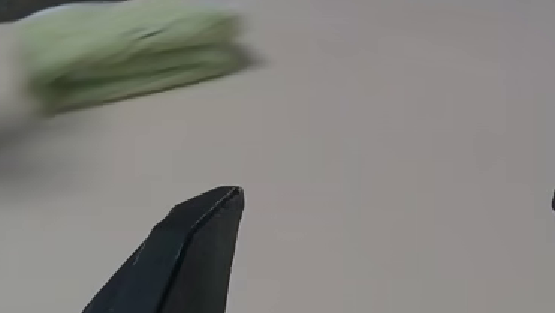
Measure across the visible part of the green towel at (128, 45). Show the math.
Physical span ≈ 18.9 cm
Endpoints: (22, 67), (238, 24)
Span in pixels = √((238 − 22)² + (67 − 24)²) = 220 px
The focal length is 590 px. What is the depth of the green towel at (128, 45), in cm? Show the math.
Depth = focal length × physical span ÷ span in pixels = 590 × 18.9 ÷ 220 = 50.7 cm
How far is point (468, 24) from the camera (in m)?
0.652
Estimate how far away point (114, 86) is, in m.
0.495
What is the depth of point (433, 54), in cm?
56.8
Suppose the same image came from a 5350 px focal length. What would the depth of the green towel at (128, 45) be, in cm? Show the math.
Depth = focal length × physical span ÷ span in pixels = 5350 × 18.9 ÷ 220 = 459.6 cm
